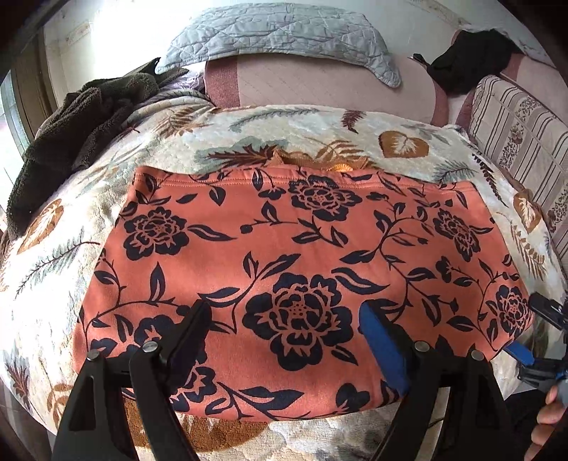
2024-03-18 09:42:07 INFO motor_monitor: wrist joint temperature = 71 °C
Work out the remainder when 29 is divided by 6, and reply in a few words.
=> 5
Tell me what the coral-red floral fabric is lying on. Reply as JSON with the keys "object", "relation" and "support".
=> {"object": "coral-red floral fabric", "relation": "on", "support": "cream leaf-print blanket"}
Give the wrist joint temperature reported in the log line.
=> 71 °C
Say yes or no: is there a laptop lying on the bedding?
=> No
Relative to the camera, is the spot seen at (319, 88) nearer than the spot at pixel (419, 158)?
=> no
For this image, determine the depth of the spot at pixel (258, 60). Give it in mm. Roughly is fine.
=> 409 mm
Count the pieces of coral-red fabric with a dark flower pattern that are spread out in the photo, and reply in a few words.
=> One
Is the spot at pixel (124, 292) further away from the camera than the spot at pixel (395, 170)?
=> no
Where along the depth axis is the soft blanket seen at (319, 131), counting from the camera? Give it in mm. Roughly is fine.
=> 366 mm
